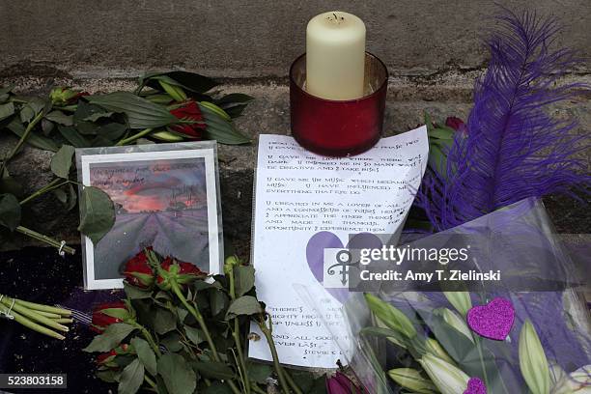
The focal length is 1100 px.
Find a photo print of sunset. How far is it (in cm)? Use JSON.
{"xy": [154, 211], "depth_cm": 134.5}
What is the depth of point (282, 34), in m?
1.525
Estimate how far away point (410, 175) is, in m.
1.347
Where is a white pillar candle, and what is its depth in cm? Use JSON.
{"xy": [335, 56], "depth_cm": 126.8}
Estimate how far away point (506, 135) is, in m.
1.258
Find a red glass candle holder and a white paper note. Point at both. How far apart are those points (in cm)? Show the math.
Red glass candle holder: at (338, 114), depth ≈ 130.5 cm
White paper note: at (313, 211), depth ≈ 133.5 cm
Difference across the image ≈ 12.0 cm
Depth difference = 133.5 - 130.5 = 3.0 cm
Total distance = sqrt(difference across the image^2 + depth difference^2) = sqrt(12.0^2 + 3.0^2) = 12.4 cm
